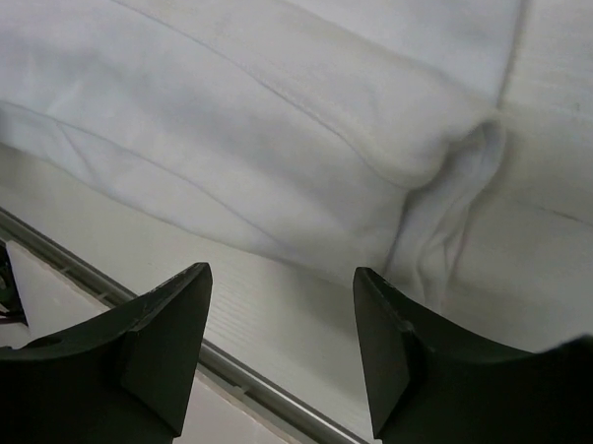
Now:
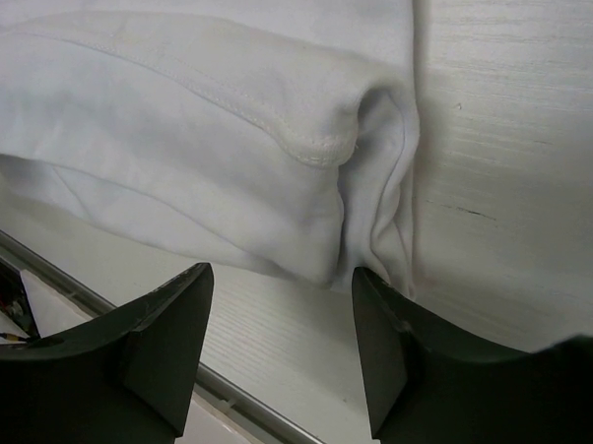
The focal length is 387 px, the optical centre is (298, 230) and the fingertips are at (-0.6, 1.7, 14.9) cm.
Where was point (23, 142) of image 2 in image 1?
[34, 96]
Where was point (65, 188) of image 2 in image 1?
[69, 147]
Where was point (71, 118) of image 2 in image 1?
[94, 80]
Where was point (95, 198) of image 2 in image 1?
[105, 164]
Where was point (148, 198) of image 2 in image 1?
[173, 175]
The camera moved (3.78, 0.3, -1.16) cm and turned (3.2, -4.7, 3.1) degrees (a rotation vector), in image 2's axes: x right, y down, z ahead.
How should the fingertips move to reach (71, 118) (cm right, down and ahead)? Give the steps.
Same point in image 1: (94, 80)
Lens distortion: small
Corrected for the turn = (94, 80) rotated by (-3.2, 4.7, -3.1) degrees = (130, 119)
Disparity in x = 130 - 71 = 59 px
Pixels from centre = 130 - 298 = -168 px
Depth = (focal length * move right - pixels from centre * move ahead) / disparity = (387 * 3.78 - (-168) * (-1.16)) / 59 = (1462.86 - 194.88) / 59 = 1267.98 / 59 = 21.5 cm
Right of the camera = (x - centre x) * depth / focal length = (71 - 298) * 21.5 / 387 = -12.6 cm
Down from the camera = (y - centre y) * depth / focal length = (118 - 230) * 21.5 / 387 = -6.2 cm
Offset = (right, down, depth) - fingertips = (-12.6, -6.2, 21.5) - (-0.6, 1.7, 14.9) = (-12.0, -7.9, 6.6) cm
Between the fingers? no
